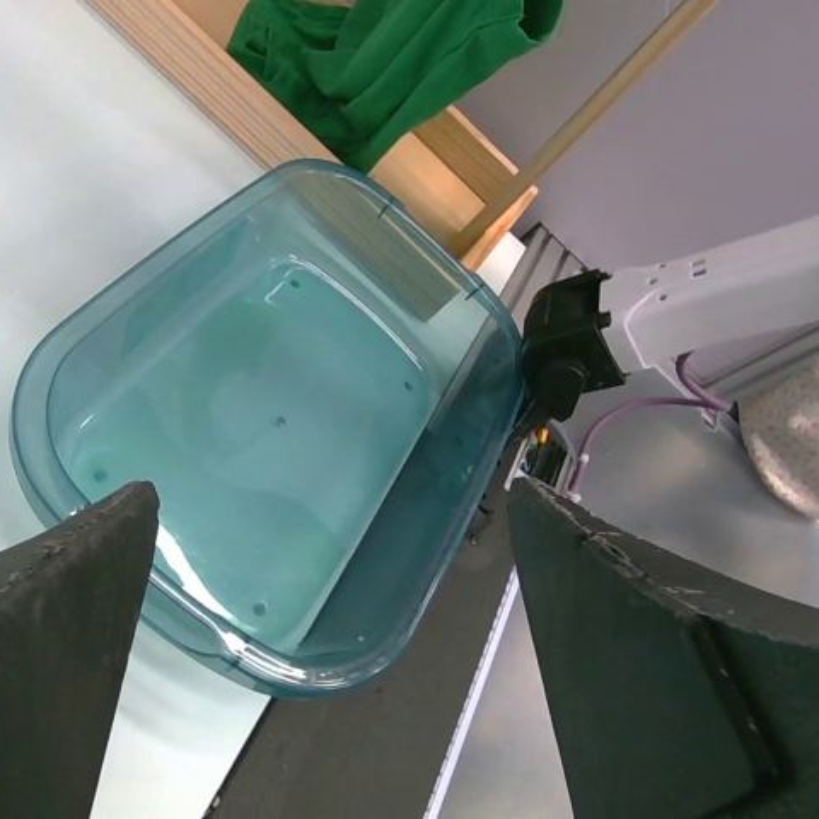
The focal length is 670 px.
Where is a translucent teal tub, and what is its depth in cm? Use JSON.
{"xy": [296, 367], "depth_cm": 51.8}
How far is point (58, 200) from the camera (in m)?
0.481
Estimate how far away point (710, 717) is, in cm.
6.9
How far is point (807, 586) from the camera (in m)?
0.743
